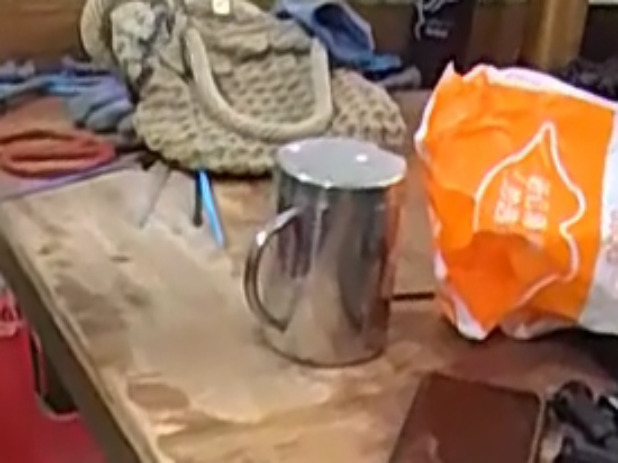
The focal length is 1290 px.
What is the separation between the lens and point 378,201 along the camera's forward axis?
2.425 ft

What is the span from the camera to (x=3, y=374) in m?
1.15

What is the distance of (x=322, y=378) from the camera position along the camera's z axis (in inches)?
29.47

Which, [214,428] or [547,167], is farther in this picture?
[547,167]

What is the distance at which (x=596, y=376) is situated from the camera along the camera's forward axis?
2.484 ft

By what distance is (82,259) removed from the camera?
85.6 centimetres

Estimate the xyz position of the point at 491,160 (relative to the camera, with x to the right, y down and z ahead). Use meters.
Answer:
(0.108, -0.042, 0.760)

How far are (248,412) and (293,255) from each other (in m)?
0.11

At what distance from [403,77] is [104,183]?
15.98 inches

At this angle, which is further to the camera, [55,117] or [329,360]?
[55,117]

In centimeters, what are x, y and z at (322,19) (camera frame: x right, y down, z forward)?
(1.2, -18.5, 112.4)

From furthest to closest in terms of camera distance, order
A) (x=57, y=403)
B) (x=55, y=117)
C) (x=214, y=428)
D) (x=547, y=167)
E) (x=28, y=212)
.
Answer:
1. (x=57, y=403)
2. (x=55, y=117)
3. (x=28, y=212)
4. (x=547, y=167)
5. (x=214, y=428)

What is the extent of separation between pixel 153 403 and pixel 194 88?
0.40 metres

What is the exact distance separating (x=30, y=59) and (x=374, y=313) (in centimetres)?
51.1

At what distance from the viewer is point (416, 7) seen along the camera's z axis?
1241mm

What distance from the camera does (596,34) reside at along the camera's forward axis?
1.39 m

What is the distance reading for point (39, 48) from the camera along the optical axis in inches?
45.24

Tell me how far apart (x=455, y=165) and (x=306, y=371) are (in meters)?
0.15

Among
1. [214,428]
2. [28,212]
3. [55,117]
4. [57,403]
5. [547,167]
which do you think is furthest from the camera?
[57,403]

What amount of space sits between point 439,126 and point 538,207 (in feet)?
0.26

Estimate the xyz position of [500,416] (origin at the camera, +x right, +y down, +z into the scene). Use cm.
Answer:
(11.7, 11.3, 78.1)

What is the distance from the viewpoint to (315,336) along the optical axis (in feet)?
2.56

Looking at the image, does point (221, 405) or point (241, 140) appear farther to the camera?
point (241, 140)
